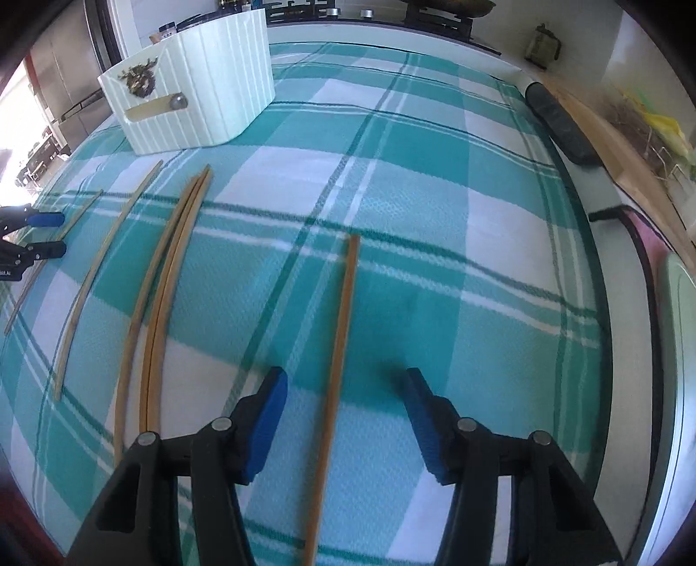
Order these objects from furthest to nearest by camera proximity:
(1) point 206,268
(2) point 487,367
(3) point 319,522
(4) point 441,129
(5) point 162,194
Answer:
(4) point 441,129
(5) point 162,194
(1) point 206,268
(2) point 487,367
(3) point 319,522

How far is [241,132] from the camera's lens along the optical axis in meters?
0.207

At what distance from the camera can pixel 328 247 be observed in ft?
0.501

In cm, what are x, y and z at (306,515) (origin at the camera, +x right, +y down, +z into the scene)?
(-1.7, 10.1, 9.5)

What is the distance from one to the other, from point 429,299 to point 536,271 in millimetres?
88

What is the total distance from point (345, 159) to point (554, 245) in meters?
0.178

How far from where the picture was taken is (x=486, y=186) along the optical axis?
0.179 metres

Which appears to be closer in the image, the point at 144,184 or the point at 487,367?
the point at 487,367

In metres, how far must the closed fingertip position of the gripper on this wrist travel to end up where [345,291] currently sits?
0.043

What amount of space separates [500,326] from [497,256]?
0.049 meters

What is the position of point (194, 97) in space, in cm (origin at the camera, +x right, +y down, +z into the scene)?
(-12.5, -17.0, 14.8)

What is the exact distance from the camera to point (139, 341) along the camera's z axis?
12.6cm

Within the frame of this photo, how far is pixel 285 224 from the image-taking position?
6.29 inches

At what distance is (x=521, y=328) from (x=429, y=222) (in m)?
0.088

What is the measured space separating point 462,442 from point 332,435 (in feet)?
0.205

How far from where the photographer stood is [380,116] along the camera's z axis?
0.722 feet

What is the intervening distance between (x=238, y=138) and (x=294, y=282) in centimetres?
17.3

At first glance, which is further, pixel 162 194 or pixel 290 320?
pixel 162 194

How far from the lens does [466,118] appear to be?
23.3 centimetres

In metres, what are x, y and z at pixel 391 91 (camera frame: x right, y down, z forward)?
(0.060, -0.260, 0.254)

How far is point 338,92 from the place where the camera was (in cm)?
24.7

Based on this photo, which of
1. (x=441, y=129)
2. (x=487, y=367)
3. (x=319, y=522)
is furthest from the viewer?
(x=441, y=129)

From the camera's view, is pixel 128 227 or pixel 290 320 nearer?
pixel 290 320

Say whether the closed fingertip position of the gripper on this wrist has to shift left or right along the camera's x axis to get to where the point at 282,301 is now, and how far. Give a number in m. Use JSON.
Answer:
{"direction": "left", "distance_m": 0.033}

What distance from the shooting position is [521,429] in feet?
0.353

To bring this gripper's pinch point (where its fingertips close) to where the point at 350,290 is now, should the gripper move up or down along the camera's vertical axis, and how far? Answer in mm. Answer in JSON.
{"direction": "up", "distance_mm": 42}

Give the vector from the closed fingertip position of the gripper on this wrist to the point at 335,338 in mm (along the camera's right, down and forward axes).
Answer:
(-5, -18, 2)
